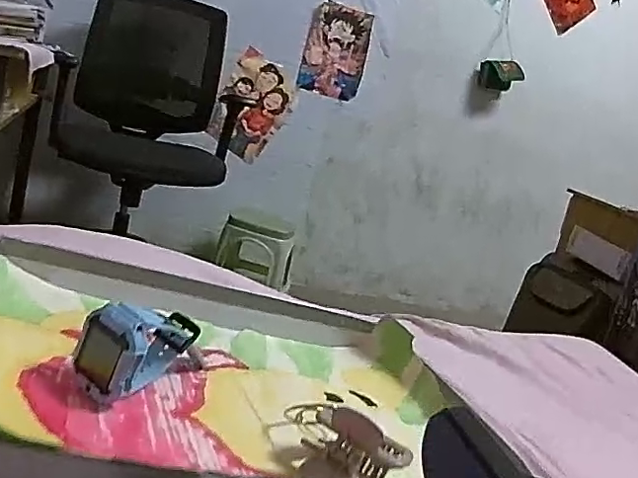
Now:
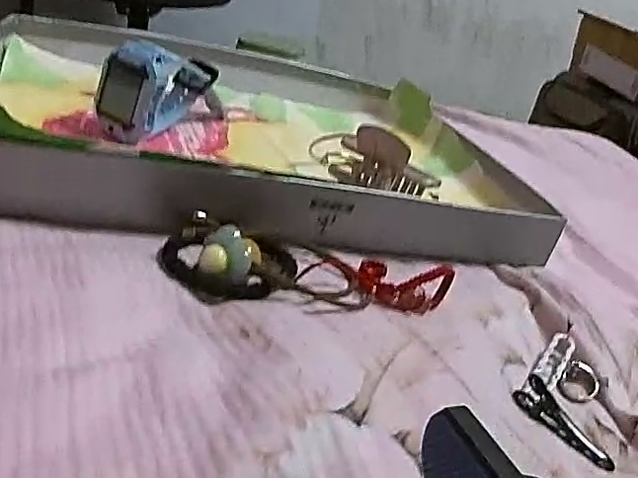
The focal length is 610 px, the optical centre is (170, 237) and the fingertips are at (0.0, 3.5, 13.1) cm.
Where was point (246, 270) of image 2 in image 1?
out of view
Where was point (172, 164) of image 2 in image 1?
[141, 469]
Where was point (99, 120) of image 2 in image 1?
[77, 377]
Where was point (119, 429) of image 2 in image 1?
out of view
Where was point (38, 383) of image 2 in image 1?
out of view
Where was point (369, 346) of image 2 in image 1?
out of view
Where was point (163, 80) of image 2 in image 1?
[143, 350]
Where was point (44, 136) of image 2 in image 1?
[17, 429]
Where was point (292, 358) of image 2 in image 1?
out of view
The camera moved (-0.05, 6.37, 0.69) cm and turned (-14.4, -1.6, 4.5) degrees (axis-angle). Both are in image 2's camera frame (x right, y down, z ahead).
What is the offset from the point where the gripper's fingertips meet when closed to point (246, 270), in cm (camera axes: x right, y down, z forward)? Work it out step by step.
Same point in image 1: out of view, so can't triangulate
Depth by eye ≈ 22.7 cm
Right of the camera = (x − centre x) × depth / focal length = (246 − 170) × 22.7 / 610 = 2.8 cm
Down from the camera = (y − centre y) × depth / focal length = (270 − 237) × 22.7 / 610 = 1.2 cm
Offset = (right, down, depth) − fingertips = (2.8, 1.2, 22.7) − (0.0, 3.5, 13.1) = (2.8, -2.3, 9.6) cm
Would the fingertips close on that exact spot? no
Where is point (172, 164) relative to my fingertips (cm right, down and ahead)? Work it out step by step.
Same point in image 1: (141, 469)
Lens distortion: too large to triangulate
Depth by eye ≈ 24.7 cm
Right of the camera = (x − centre x) × depth / focal length = (172 − 170) × 24.7 / 610 = 0.1 cm
Down from the camera = (y − centre y) × depth / focal length = (164 − 237) × 24.7 / 610 = -3.0 cm
Offset = (right, down, depth) − fingertips = (0.1, -3.0, 24.7) − (0.0, 3.5, 13.1) = (0.1, -6.5, 11.6) cm
Would the fingertips close on that exact spot? no
